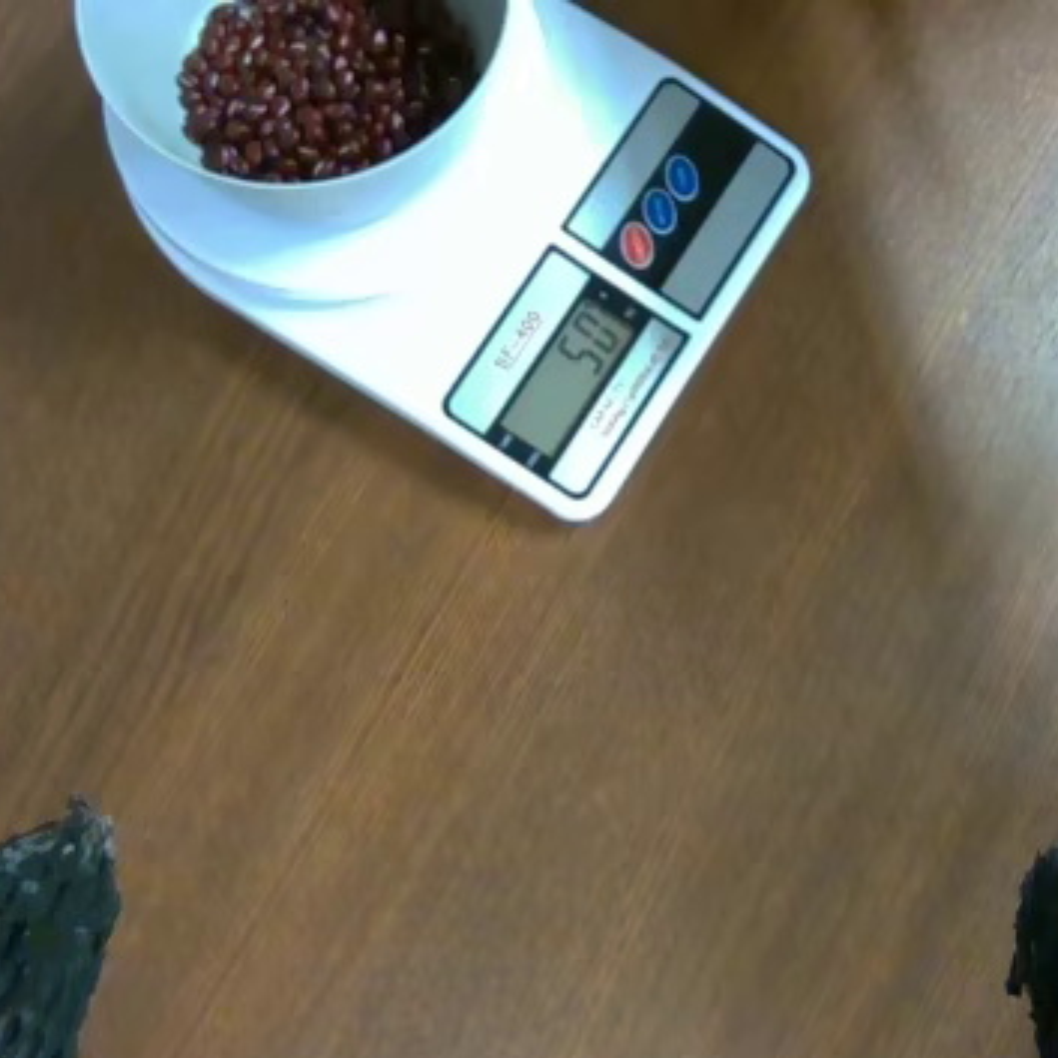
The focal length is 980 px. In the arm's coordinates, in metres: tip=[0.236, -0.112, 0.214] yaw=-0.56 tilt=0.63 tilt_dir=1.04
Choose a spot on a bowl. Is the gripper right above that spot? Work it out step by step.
Bowl: at (313, 199)
Spot straight below the gripper: (590, 764)
Offset right in the image ≈ -0.078 m
Offset up in the image ≈ 0.155 m
Image right, in the arm's axes = (cos(yaw), sin(yaw)) = (cos(-0.56), sin(-0.56)) = (0.847, -0.531)
Image up, in the arm's axes = (-sin(yaw), cos(yaw)) = (0.531, 0.847)
Move = offset right · image right + offset up · image up = -0.078 · (0.847, -0.531) + 0.155 · (0.531, 0.847) = (0.016, 0.173) m
New position = tip + move = (0.236, -0.112) + (0.016, 0.173) = (0.252, 0.061) m
Distance to move = √(0.016² + 0.173²) = 0.174 m
Lined up (within 0.02 m)? 0.174 ≥ 0.02, so no
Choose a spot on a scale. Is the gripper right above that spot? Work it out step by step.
Scale: at (517, 310)
Spot straight below the gripper: (590, 764)
Offset right in the image ≈ -0.027 m
Offset up in the image ≈ 0.146 m
Image right, in the arm's axes = (cos(yaw), sin(yaw)) = (cos(-0.56), sin(-0.56)) = (0.847, -0.531)
Image up, in the arm's axes = (-sin(yaw), cos(yaw)) = (0.531, 0.847)
Move = offset right · image right + offset up · image up = -0.027 · (0.847, -0.531) + 0.146 · (0.531, 0.847) = (0.055, 0.138) m
New position = tip + move = (0.236, -0.112) + (0.055, 0.138) = (0.291, 0.026) m
Distance to move = √(0.055² + 0.138²) = 0.149 m
Lined up (within 0.02 m)? 0.149 ≥ 0.02, so no
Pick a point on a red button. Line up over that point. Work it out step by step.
Red button: at (636, 241)
Spot straight below the gripper: (590, 764)
Offset right in the image ≈ 0.013 m
Offset up in the image ≈ 0.173 m
Image right, in the arm's axes = (cos(yaw), sin(yaw)) = (cos(-0.56), sin(-0.56)) = (0.847, -0.531)
Image up, in the arm's axes = (-sin(yaw), cos(yaw)) = (0.531, 0.847)
Move = offset right · image right + offset up · image up = 0.013 · (0.847, -0.531) + 0.173 · (0.531, 0.847) = (0.103, 0.140) m
New position = tip + move = (0.236, -0.112) + (0.103, 0.140) = (0.339, 0.028) m
Distance to move = √(0.103² + 0.140²) = 0.174 m
Lined up already (within 0.02 m)? 0.174 ≥ 0.02, so no
